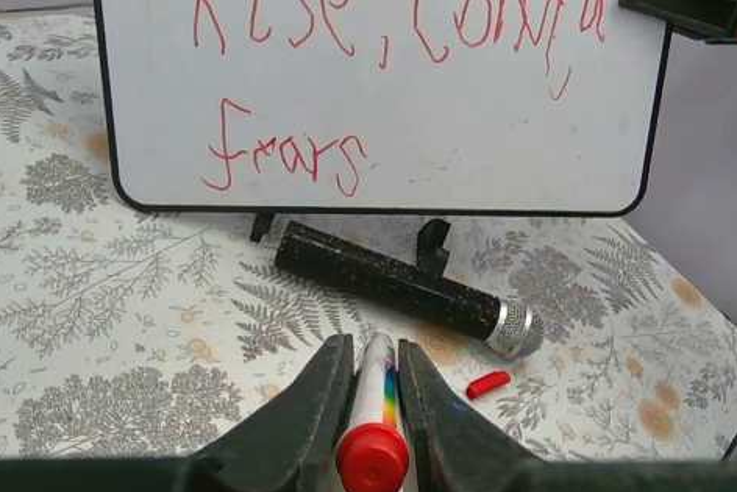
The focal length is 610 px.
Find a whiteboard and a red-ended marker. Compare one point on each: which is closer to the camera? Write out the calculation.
Whiteboard: at (519, 133), depth ≈ 47.5 cm
Red-ended marker: at (372, 438), depth ≈ 8.7 cm
Comparison: 8.7 < 47.5
Closer: red-ended marker
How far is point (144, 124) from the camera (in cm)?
45.2
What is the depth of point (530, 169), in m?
0.486
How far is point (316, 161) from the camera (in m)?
0.477
